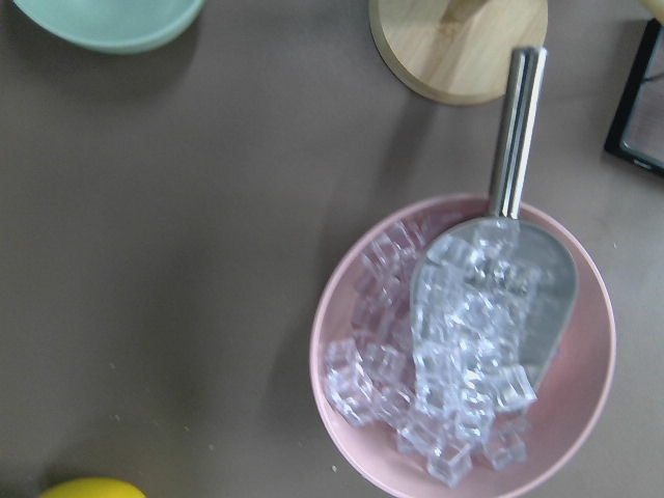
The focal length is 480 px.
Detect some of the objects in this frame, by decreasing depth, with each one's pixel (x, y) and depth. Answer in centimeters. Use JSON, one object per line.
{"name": "black framed tablet", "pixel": [636, 133], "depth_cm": 42.0}
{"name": "round wooden base", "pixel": [445, 51], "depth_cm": 38.2}
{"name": "clear plastic ice cube", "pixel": [385, 364], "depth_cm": 33.6}
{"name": "pink bowl", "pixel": [573, 394], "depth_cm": 33.6}
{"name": "clear plastic ice cube", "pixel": [394, 402], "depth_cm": 33.4}
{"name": "clear plastic ice cube", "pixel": [339, 356], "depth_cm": 33.2}
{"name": "clear plastic ice cube", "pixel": [505, 448], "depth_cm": 33.0}
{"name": "clear plastic ice cube", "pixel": [351, 391], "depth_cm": 32.1}
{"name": "clear plastic ice cube", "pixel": [422, 431], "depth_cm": 32.0}
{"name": "clear plastic ice cube", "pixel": [448, 463], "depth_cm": 31.9}
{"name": "metal scoop", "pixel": [547, 319], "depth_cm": 31.5}
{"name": "clear plastic ice cube", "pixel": [436, 398], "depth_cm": 31.0}
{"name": "clear plastic ice cube", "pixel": [475, 416], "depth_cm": 31.0}
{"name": "clear plastic ice cube", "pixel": [515, 391], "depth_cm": 30.8}
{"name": "clear plastic ice cube", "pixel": [442, 362], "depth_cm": 30.7}
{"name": "clear plastic ice cube", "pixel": [496, 237], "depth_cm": 30.7}
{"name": "clear plastic ice cube", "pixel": [451, 252], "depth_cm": 30.3}

